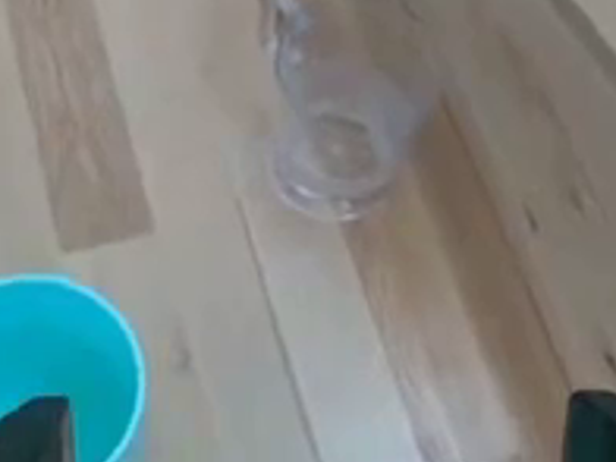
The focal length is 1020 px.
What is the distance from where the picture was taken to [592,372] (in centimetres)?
48.3

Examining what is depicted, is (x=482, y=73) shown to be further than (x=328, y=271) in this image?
Yes

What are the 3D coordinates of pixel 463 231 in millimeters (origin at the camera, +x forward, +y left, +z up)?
(508, -75, 0)

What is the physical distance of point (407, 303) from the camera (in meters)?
0.487

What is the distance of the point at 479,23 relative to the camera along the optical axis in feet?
1.856

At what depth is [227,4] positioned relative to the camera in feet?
1.813

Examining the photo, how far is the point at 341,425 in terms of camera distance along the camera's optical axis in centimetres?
45.8

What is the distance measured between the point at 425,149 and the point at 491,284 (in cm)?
7.8

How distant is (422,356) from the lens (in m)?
0.477

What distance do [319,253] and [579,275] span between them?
0.415ft

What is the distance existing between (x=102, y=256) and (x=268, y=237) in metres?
0.080

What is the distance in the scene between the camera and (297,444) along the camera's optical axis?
451mm

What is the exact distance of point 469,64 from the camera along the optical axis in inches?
21.78

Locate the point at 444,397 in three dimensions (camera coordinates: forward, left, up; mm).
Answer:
(469, -61, -76)

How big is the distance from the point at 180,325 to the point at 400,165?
140 mm

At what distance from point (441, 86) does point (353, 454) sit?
0.203 meters

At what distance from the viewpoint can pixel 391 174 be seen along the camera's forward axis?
0.518m

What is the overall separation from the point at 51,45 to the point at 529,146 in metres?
0.253

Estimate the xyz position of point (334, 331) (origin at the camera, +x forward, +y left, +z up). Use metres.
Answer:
(0.477, -0.011, -0.047)

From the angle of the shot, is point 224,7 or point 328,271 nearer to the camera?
point 328,271
